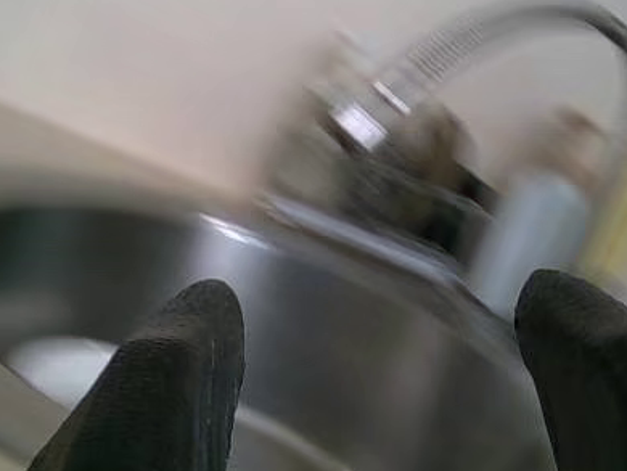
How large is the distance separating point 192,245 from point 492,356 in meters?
0.249

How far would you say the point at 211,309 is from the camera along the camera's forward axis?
0.290ft

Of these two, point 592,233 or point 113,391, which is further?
point 592,233

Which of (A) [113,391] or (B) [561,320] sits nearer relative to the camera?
(A) [113,391]

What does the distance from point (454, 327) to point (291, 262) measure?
143 millimetres

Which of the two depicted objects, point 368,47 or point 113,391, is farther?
point 368,47

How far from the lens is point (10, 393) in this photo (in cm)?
21.5

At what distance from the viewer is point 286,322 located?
0.539 metres

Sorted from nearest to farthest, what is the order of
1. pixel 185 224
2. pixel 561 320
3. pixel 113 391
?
pixel 113 391
pixel 561 320
pixel 185 224

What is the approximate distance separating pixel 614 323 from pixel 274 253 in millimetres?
473

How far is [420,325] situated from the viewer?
1.691 feet

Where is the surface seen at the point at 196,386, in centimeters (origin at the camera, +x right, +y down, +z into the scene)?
(-1.2, 1.6, 6.9)

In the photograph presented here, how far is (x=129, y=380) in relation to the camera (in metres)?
0.066

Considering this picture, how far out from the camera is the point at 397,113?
0.397 metres

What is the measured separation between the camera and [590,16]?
17.80 inches

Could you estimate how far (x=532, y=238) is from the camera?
54.8cm

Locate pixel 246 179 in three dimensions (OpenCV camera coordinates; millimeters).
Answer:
(-67, -56, 656)

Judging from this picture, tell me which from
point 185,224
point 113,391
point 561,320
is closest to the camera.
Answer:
point 113,391

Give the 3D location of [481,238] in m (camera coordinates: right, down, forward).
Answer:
(0.148, 0.003, 0.569)

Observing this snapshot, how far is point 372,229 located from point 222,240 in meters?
0.132

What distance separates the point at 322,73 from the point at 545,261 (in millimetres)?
264

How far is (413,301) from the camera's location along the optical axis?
52.9 cm
